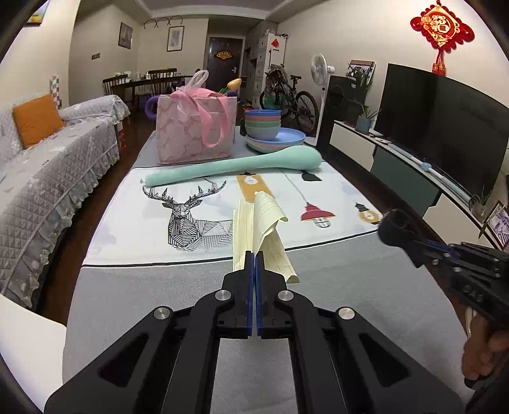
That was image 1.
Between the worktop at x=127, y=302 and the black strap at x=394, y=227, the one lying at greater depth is the worktop.
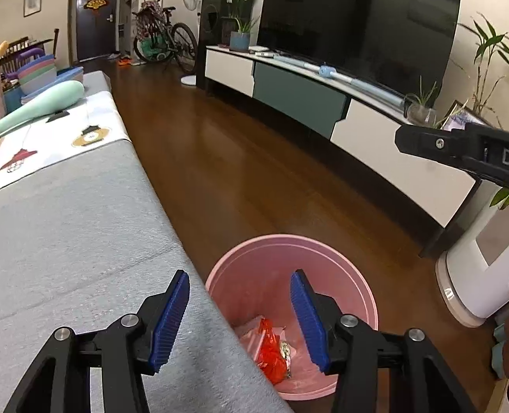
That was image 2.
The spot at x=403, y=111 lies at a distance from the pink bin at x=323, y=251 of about 73.3cm.
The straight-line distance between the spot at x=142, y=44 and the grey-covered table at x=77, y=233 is 360.7cm.
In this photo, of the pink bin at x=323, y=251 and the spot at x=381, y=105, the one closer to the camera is the pink bin at x=323, y=251.
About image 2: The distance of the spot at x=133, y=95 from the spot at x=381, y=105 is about 186.7cm.
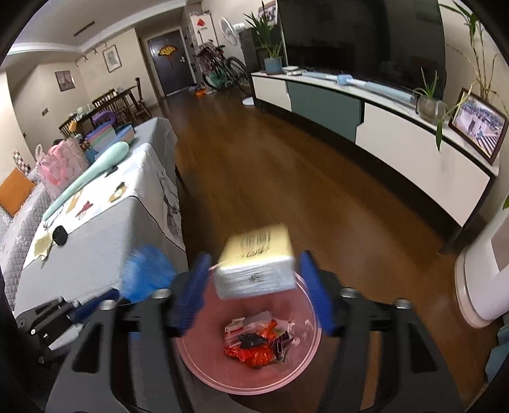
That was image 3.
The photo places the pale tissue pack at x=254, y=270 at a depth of 10.7cm.
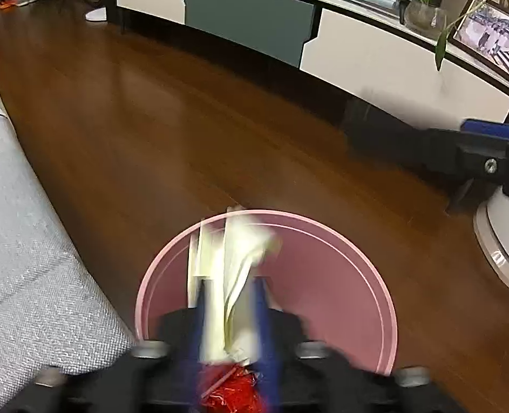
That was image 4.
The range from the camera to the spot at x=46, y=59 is 131.9cm.
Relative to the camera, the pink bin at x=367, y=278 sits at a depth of 34.1cm.
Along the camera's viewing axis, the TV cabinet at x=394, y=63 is 73.7cm out.
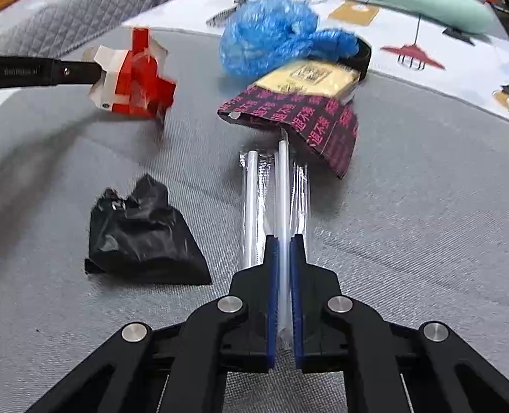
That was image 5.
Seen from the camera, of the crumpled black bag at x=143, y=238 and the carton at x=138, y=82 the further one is the carton.
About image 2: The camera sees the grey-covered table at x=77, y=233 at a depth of 16.0cm.
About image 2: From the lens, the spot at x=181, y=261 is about 16.2cm away.
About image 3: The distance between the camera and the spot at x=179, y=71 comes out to 443.0cm.
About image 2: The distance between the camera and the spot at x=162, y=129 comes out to 123.7cm.
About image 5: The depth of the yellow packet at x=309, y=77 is 20.6cm.
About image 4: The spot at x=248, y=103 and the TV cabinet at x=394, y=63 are 52.9cm apart.
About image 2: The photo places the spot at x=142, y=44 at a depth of 254.2cm.
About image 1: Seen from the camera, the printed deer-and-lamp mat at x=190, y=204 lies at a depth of 35.4cm.
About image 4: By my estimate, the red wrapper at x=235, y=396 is 38.3cm from the camera.
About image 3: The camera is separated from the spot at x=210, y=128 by 170.0cm.
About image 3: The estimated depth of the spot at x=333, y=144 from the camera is 111.0cm.
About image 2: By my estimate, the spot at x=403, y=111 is 74.0cm from the camera.
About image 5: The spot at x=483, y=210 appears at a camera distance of 16.4cm.
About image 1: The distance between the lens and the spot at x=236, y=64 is 472.3cm.
